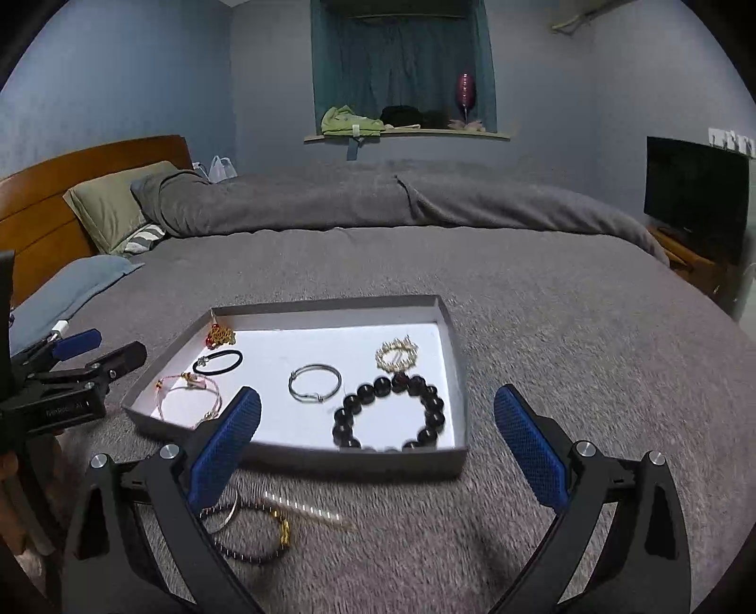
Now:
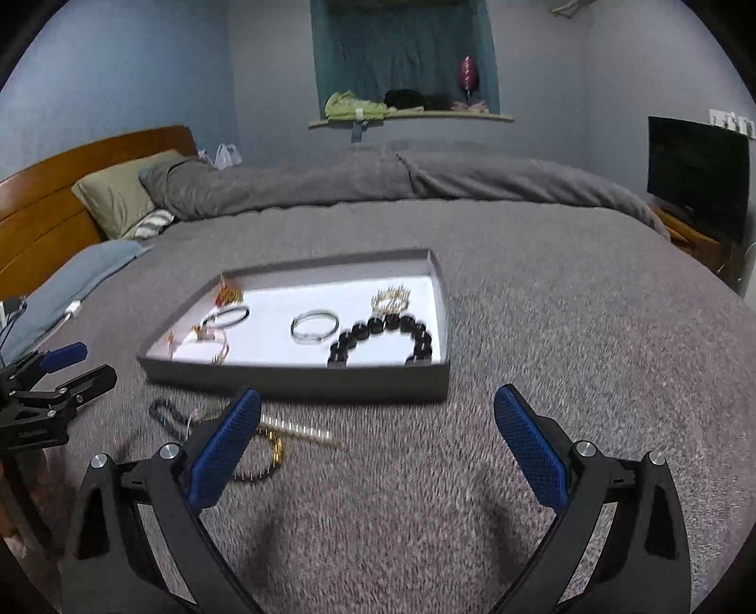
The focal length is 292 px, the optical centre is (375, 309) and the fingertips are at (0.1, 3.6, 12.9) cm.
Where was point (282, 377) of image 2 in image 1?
[285, 455]
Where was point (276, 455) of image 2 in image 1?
[283, 537]
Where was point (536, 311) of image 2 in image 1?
[549, 365]
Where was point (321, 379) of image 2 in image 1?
[328, 460]
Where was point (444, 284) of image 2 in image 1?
[453, 335]
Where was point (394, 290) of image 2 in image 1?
[400, 342]
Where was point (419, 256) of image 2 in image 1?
[426, 302]
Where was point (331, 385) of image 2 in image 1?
[339, 465]
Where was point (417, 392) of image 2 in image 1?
[431, 472]
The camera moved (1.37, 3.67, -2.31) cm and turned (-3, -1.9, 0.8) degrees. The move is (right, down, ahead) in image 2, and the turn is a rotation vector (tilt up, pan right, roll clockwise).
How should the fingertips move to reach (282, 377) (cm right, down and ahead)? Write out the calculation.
Match in image 1: (285, 455)
Lens distortion: too large to triangulate
Depth by eye ~ 18.6 cm
Right of the camera ~ -6.2 cm
Down from the camera ~ 4.6 cm
From the fingertips = (right, down, depth) - fingertips = (-6.2, 4.6, 18.6) - (0.1, 3.6, 12.9) = (-6.3, 1.0, 5.7) cm
Is that point where the fingertips would close? no
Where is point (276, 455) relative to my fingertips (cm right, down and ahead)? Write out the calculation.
Match in image 1: (283, 537)
Lens distortion: too large to triangulate
Depth by eye ~ 15.6 cm
Right of the camera ~ -6.1 cm
Down from the camera ~ 9.0 cm
From the fingertips = (right, down, depth) - fingertips = (-6.1, 9.0, 15.6) - (0.1, 3.6, 12.9) = (-6.2, 5.4, 2.7) cm
Is that point where the fingertips would close? no
